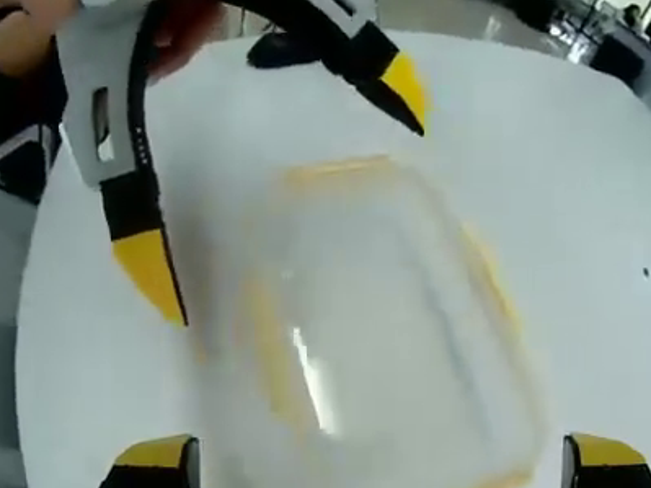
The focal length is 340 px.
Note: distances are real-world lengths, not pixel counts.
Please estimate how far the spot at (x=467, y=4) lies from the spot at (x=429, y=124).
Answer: 420 centimetres
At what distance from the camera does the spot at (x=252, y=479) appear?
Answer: 16 centimetres
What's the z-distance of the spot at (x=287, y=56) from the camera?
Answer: 38 centimetres
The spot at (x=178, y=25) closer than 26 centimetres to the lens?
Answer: yes
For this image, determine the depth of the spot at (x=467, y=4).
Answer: 313 centimetres
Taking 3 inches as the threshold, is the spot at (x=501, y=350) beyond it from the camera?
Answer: yes
